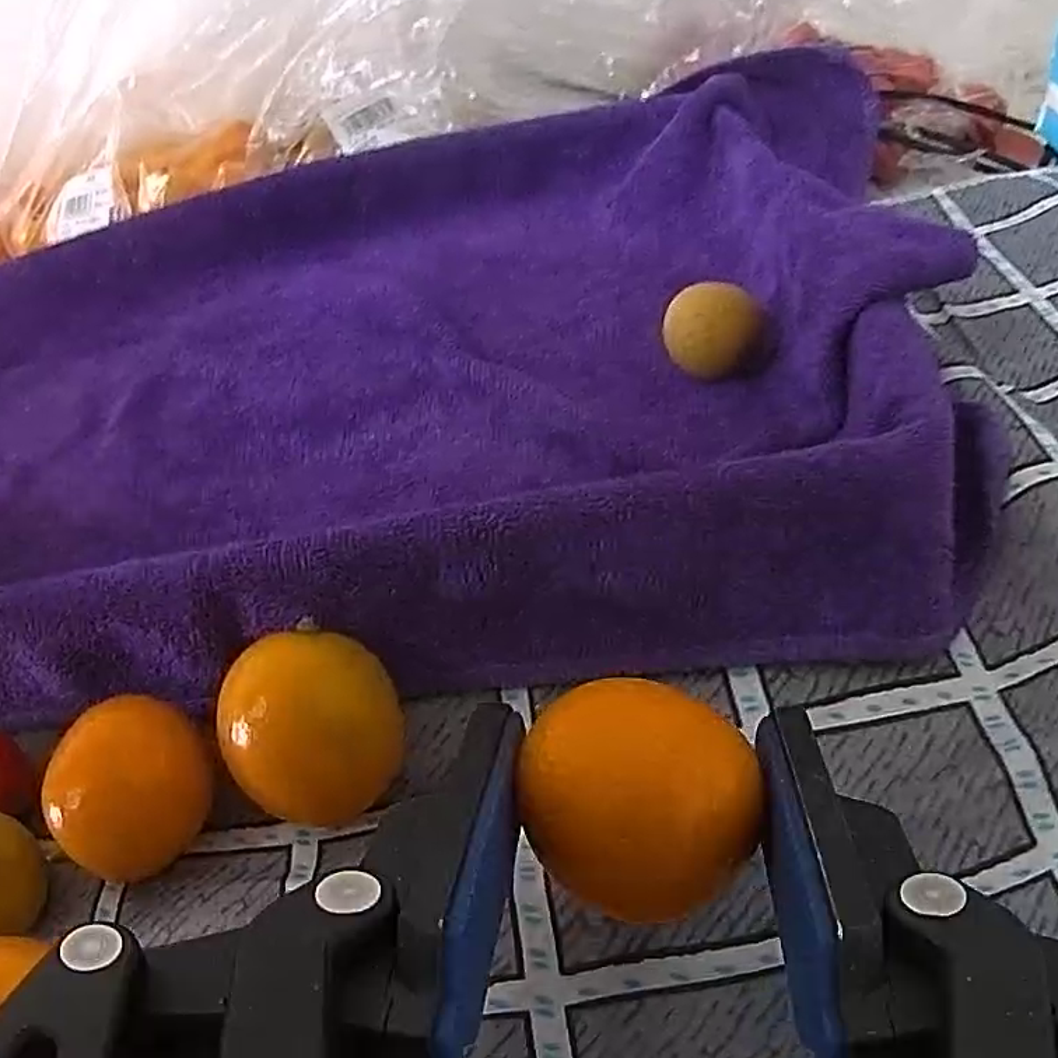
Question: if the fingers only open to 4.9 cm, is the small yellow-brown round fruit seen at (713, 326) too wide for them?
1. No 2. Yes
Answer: 1

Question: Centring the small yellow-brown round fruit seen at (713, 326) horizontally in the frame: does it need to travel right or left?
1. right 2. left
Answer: 2

